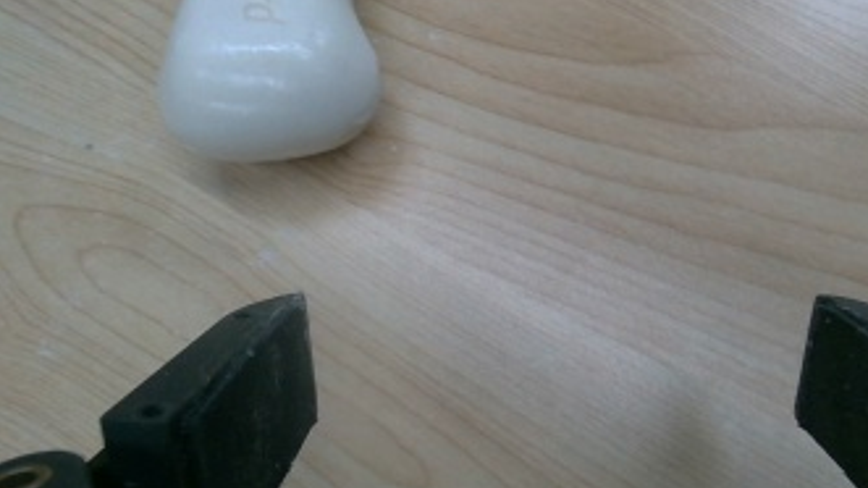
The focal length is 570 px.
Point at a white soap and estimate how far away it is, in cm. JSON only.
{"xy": [268, 74], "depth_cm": 12.3}
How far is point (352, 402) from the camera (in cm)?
12.8
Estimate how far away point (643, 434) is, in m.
0.124
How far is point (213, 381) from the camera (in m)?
0.067
